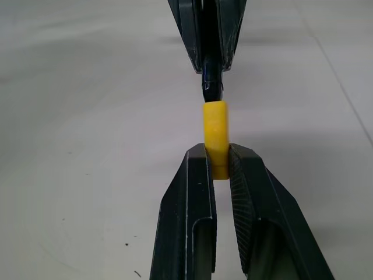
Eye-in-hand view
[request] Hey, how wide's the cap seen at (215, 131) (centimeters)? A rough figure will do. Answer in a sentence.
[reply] A grasp on the cap seen at (215, 131) requires a jaw opening of about 1 centimeter.
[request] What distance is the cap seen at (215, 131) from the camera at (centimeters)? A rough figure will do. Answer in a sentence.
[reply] The distance between the lens and the cap seen at (215, 131) is 9 centimeters.
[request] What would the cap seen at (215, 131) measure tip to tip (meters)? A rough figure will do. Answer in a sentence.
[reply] At its longest, the cap seen at (215, 131) measures roughly 0.03 meters.
